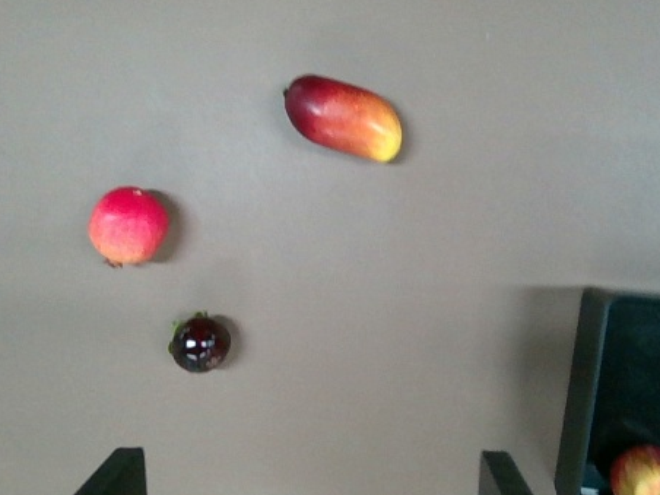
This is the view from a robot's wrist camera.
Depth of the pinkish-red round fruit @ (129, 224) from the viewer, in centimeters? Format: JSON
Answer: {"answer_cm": 56.3}
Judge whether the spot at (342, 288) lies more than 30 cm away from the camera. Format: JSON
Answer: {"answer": true}
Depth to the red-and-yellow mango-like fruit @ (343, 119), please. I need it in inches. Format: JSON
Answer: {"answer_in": 20.9}
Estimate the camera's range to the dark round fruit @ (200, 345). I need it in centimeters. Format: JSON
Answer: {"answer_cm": 58.4}
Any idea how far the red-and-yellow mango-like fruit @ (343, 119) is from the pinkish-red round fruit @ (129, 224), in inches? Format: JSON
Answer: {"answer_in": 9.2}
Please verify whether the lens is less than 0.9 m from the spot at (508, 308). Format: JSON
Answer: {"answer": true}
